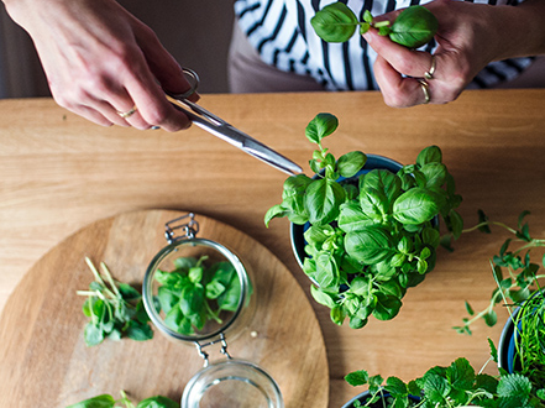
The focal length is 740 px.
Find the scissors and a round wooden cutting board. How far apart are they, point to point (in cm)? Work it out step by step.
Scissors: pixel (229, 129), depth: about 63.8 cm
Round wooden cutting board: pixel (142, 369), depth: about 67.3 cm
Offset across the image: about 22.9 cm
Depth offset = 67.3 - 63.8 = 3.5 cm
Straight-line distance = sqrt(offset across the image^2 + depth offset^2) = sqrt(22.9^2 + 3.5^2) = 23.2 cm
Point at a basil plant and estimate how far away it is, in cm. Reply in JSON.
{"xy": [367, 226], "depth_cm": 52.8}
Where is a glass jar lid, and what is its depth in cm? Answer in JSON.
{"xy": [232, 407], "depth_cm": 66.6}
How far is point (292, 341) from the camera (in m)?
0.676
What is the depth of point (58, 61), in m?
0.610
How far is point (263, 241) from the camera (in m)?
0.702
